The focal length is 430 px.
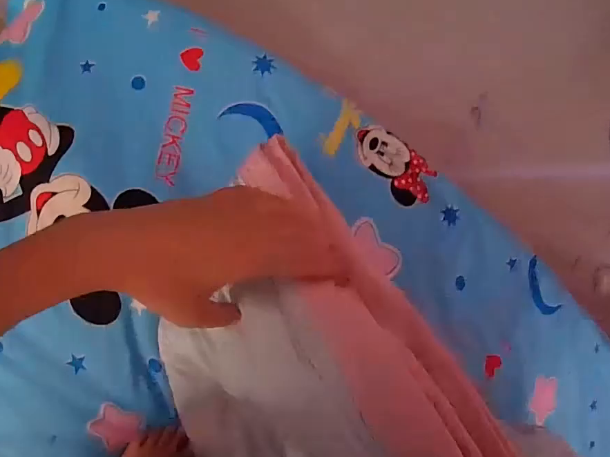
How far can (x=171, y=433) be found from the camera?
45.7cm

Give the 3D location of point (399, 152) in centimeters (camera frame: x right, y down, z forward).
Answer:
(11.8, -9.7, 51.9)

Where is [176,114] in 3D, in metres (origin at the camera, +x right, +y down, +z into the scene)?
(-0.147, -0.138, 0.476)

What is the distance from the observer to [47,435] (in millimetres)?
415

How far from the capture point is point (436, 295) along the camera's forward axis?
517 mm

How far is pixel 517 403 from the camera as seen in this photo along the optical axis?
527 millimetres

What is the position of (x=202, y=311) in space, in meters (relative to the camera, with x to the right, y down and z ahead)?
(-0.061, 0.048, 0.244)

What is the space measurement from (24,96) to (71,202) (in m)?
0.16

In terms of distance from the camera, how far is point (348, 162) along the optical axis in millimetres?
512

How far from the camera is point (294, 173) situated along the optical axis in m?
0.35

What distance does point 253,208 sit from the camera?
26.4cm

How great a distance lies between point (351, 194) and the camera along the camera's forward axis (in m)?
0.52

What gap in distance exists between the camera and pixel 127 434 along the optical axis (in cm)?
44.3
